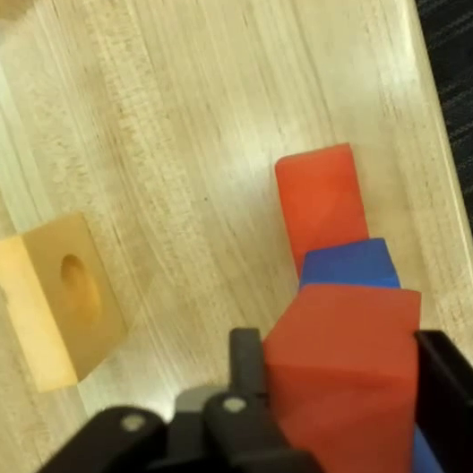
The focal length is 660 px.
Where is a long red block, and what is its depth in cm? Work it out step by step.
Position in the image: (317, 182)
Edge pixels: (283, 217), (361, 200)
Size in the image = sqrt((361 - 283)^2 + (217 - 200)^2) = 80 px
Physical size ≈ 3.6 cm
Depth = focal length * physical size / size in the image = 660 * 3.6 / 80 = 29.7 cm
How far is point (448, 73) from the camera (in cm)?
122.9
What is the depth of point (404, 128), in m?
0.324
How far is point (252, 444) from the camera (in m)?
0.110
